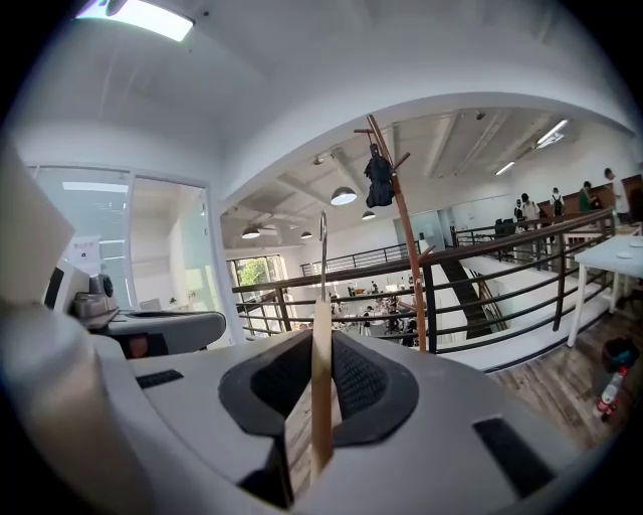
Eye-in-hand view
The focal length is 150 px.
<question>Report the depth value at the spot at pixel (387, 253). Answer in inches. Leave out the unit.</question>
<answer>242.5</answer>
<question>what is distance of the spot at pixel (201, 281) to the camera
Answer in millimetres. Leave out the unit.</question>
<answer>1654</answer>
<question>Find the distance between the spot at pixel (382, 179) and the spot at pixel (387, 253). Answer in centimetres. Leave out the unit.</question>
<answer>610.7</answer>
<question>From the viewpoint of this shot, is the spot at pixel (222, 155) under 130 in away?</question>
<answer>yes</answer>
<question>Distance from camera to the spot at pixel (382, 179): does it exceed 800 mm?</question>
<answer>no</answer>
